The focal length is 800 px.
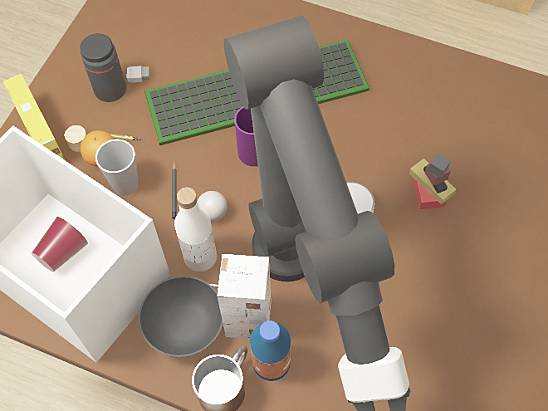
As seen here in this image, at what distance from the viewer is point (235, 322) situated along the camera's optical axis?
131.0 cm

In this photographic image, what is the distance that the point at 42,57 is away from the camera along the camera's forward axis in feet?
9.207

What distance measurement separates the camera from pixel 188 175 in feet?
5.030

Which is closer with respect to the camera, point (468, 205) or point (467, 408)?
point (467, 408)

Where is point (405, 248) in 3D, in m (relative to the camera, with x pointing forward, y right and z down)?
(1.455, 0.240, 0.079)

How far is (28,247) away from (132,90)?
0.387 m

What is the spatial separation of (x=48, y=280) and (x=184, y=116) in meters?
0.410

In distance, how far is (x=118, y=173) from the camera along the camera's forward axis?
142.1 centimetres

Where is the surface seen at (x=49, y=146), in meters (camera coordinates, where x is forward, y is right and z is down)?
(1.474, -0.413, -0.108)

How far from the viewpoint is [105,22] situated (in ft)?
5.616

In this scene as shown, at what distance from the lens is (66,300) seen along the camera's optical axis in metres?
1.413

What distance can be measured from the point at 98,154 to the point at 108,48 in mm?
211

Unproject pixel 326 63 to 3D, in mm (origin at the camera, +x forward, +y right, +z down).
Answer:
(1633, 107, -289)

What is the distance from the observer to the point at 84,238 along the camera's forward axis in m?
1.416

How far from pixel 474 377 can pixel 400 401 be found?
294 millimetres

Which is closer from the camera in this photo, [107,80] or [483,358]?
[483,358]

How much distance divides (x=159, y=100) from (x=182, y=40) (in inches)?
6.73

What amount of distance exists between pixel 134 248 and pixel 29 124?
39.6 cm

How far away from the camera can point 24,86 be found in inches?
59.86

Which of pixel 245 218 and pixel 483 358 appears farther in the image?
pixel 245 218

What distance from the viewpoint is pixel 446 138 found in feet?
5.132
